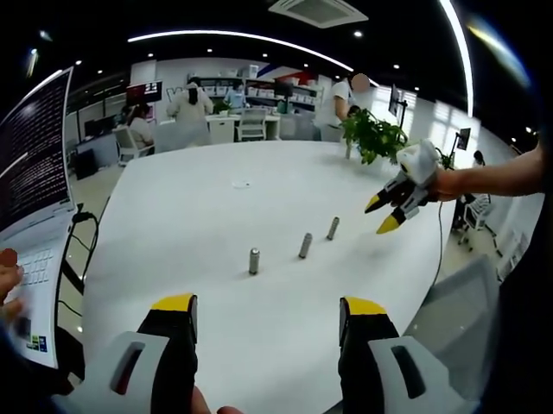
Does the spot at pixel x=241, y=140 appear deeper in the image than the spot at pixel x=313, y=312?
yes

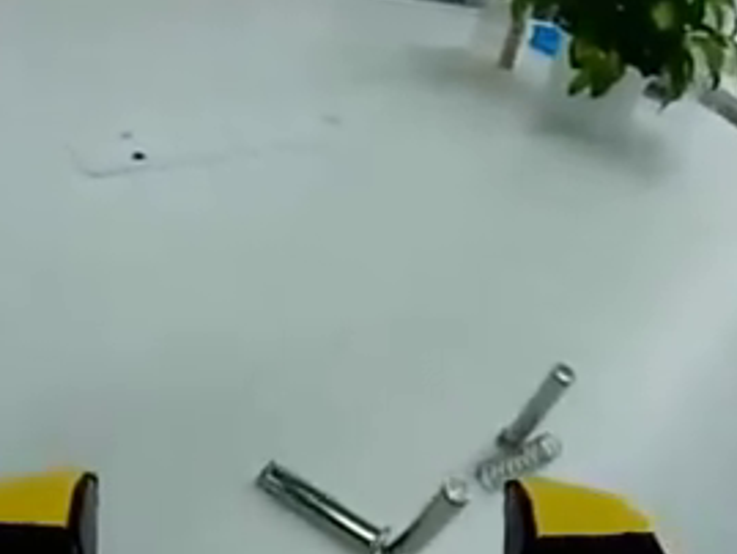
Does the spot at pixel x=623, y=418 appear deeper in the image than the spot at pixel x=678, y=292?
no

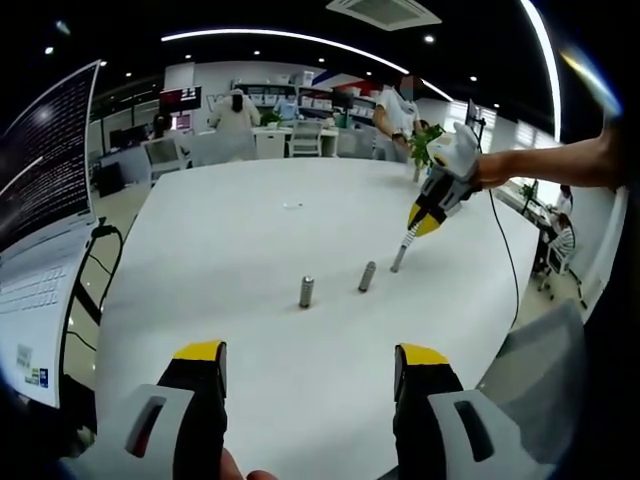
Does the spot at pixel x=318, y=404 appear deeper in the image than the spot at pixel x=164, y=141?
no

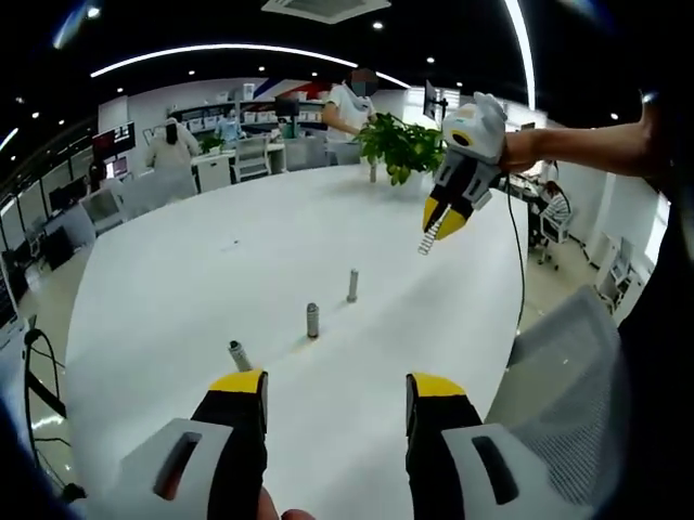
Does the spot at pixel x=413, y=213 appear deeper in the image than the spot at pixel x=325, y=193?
no

